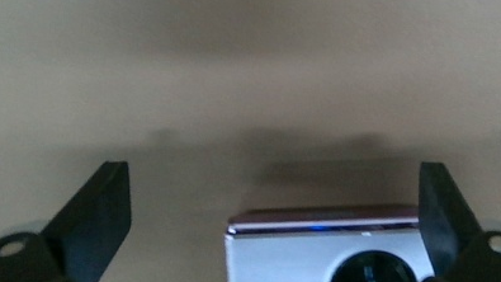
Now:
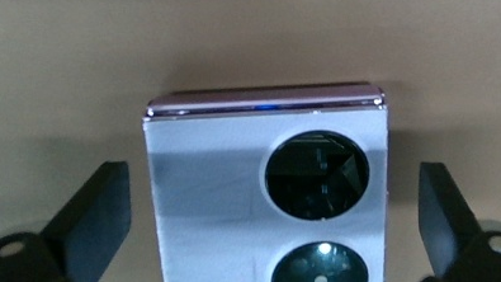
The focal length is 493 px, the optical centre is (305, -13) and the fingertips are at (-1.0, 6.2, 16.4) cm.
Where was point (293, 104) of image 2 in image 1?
[350, 225]
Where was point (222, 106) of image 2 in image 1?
[291, 225]
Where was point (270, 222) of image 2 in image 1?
out of view
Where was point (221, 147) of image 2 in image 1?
[291, 265]
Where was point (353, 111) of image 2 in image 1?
[400, 233]
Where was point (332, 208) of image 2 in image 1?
out of view
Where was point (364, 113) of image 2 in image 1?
[411, 236]
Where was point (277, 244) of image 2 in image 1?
out of view
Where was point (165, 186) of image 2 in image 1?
out of view
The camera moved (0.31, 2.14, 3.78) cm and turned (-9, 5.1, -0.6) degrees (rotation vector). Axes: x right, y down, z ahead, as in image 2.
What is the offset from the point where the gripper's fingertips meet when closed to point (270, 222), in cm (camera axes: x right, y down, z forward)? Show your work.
In image 1: out of view, so can't triangulate
Depth by eye ≈ 15.4 cm
Right of the camera = (x − centre x) × depth / focal length = (270 − 305) × 15.4 / 493 = -1.1 cm
Down from the camera = (y − centre y) × depth / focal length = (222 − (-13)) × 15.4 / 493 = 7.3 cm
From the fingertips = (right, down, depth) − fingertips = (-1.1, 7.3, 15.4) − (-1.0, 6.2, 16.4) = (-0.1, 1.1, -1.0) cm
Between the fingers? maybe
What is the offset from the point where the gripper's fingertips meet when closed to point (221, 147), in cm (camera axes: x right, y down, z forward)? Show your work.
In image 1: (291, 265)
Lens distortion: small
Corrected for the turn = (291, 265) rotated by (9, -5.1, 0.6) degrees = (247, 172)
Disparity in x = 247 − 221 = 26 px
Pixels from centre = 247 − 305 = -58 px
Depth = (focal length × move right − pixels from centre × move ahead) / disparity = (493 × 0.31 − (-58) × 3.78) / 26 = (152.83 − (-219.24)) / 26 = 372.07 / 26 = 14.3 cm
Right of the camera = (x − centre x) × depth / focal length = (221 − 305) × 14.3 / 493 = -2.4 cm
Down from the camera = (y − centre y) × depth / focal length = (147 − (-13)) × 14.3 / 493 = 4.6 cm
From the fingertips = (right, down, depth) − fingertips = (-2.4, 4.6, 14.3) − (-1.0, 6.2, 16.4) = (-1.4, -1.6, -2.1) cm
Between the fingers? maybe
